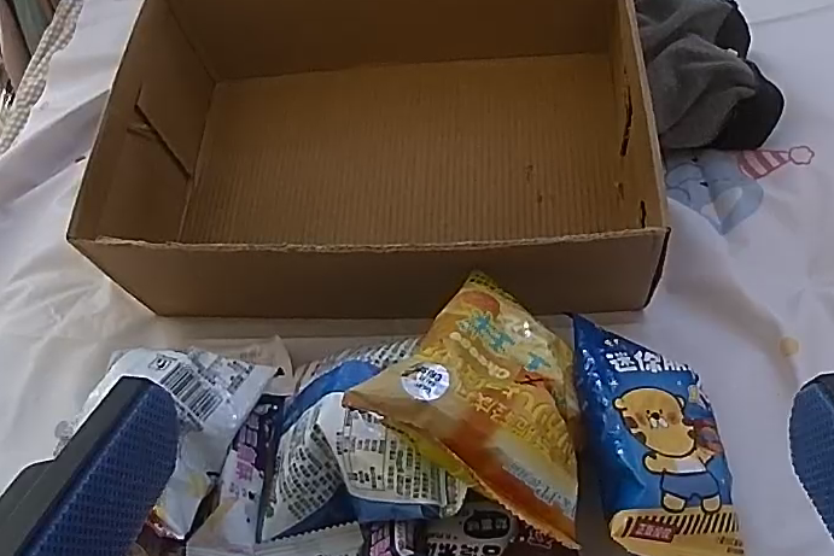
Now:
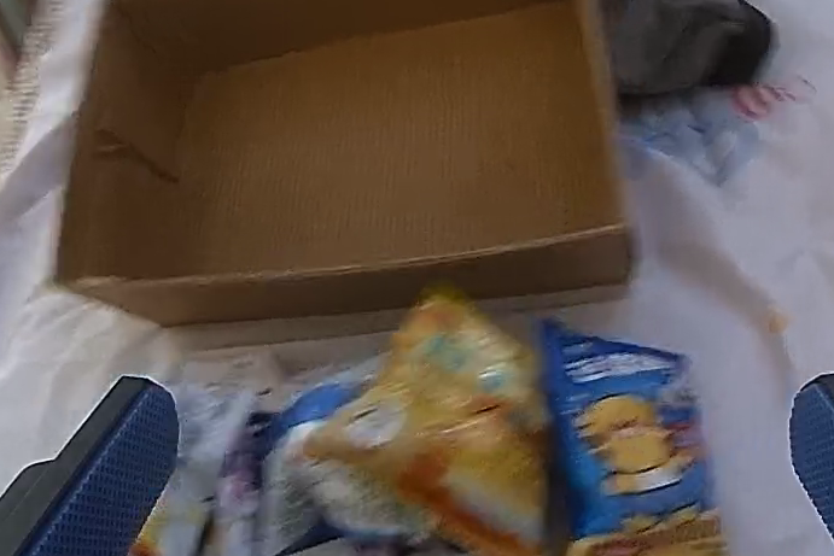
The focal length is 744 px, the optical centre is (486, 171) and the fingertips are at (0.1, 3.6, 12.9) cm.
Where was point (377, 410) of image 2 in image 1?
[426, 369]
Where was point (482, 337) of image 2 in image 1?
[521, 322]
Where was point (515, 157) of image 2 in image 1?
[541, 181]
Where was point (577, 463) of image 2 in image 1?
[614, 443]
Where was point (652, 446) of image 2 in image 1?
[679, 437]
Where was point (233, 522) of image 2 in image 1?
[236, 499]
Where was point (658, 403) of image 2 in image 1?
[682, 400]
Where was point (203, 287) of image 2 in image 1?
[229, 257]
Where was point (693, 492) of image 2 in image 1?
[716, 484]
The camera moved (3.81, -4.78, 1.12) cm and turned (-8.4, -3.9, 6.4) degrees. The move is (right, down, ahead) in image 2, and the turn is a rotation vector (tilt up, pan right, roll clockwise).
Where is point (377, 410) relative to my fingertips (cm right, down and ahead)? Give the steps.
Same point in image 1: (426, 369)
Lens distortion: small
Corrected for the turn = (426, 369) rotated by (8.4, 3.9, -6.4) degrees = (493, 258)
Disparity in y = 258 − 410 = -152 px
Pixels from centre = 258 − 171 = 87 px
Depth = (focal length × move down − pixels from centre × move ahead) / disparity = (744 × (-4.78) − 87 × 1.12) / (-152) = (-3556.32 − 97.44) / (-152) = -3653.76 / (-152) = 24.0 cm
Right of the camera ≈ -3.7 cm
Down from the camera ≈ 8.1 cm
Offset = (right, down, depth) − fingertips = (-3.7, 8.1, 24.0) − (0.1, 3.6, 12.9) = (-3.8, 4.5, 11.1) cm
Is that point where the fingertips would close? no
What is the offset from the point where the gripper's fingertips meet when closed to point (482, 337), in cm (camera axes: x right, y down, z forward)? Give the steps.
Same point in image 1: (521, 322)
Lens distortion: small
Corrected for the turn = (521, 322) rotated by (8.4, 3.9, -6.4) degrees = (581, 204)
Disparity in y = 204 − 337 = -133 px
Pixels from centre = 204 − 171 = 33 px
Depth = (focal length × move down − pixels from centre × move ahead) / disparity = (744 × (-4.78) − 33 × 1.12) / (-133) = (-3556.32 − 36.96) / (-133) = -3593.28 / (-133) = 27.0 cm
Right of the camera = (x − centre x) × depth / focal length = (482 − 486) × 27.0 / 744 = -0.1 cm
Down from the camera = (y − centre y) × depth / focal length = (337 − 171) × 27.0 / 744 = 6.0 cm
Offset = (right, down, depth) − fingertips = (-0.1, 6.0, 27.0) − (0.1, 3.6, 12.9) = (-0.2, 2.4, 14.1) cm
Is that point where the fingertips would close? no
